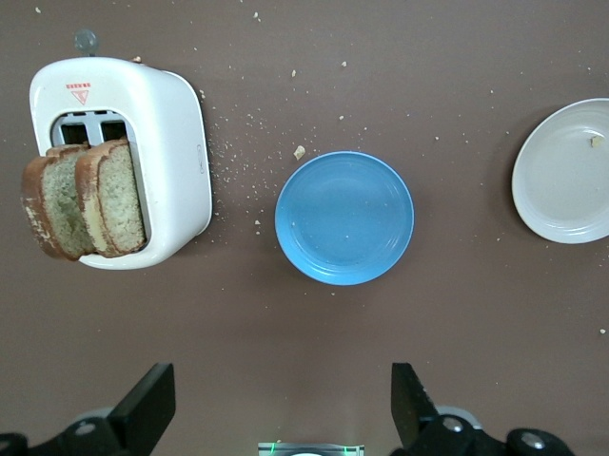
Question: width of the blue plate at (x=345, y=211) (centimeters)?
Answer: 19.6

